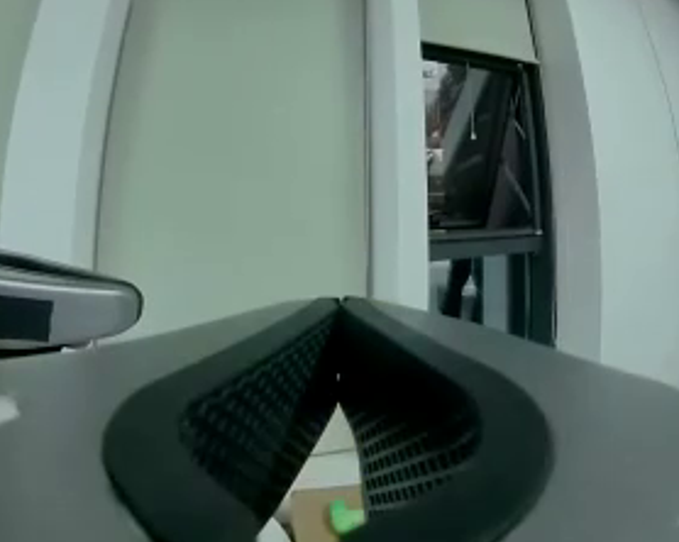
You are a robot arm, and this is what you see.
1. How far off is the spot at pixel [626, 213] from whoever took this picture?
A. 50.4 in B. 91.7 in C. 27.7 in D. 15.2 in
A
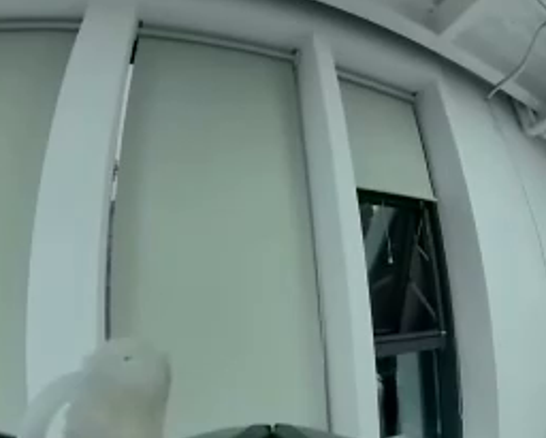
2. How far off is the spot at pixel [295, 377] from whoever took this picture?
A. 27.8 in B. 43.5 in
B
